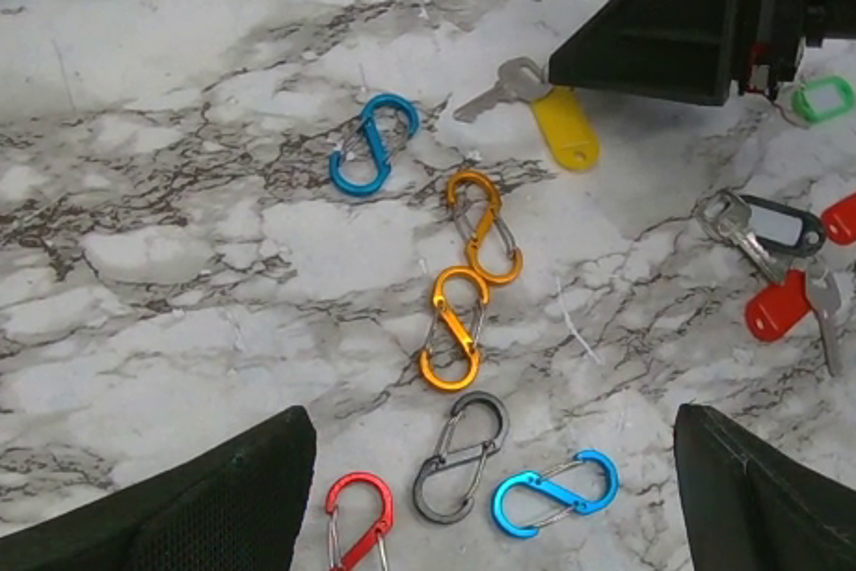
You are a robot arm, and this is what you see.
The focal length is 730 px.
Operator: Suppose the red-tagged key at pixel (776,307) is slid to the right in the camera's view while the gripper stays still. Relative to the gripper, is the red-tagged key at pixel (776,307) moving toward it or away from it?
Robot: away from it
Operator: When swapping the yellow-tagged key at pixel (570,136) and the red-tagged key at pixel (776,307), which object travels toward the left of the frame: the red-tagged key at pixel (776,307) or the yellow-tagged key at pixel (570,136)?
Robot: the red-tagged key
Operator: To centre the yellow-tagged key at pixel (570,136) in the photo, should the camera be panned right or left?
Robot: right
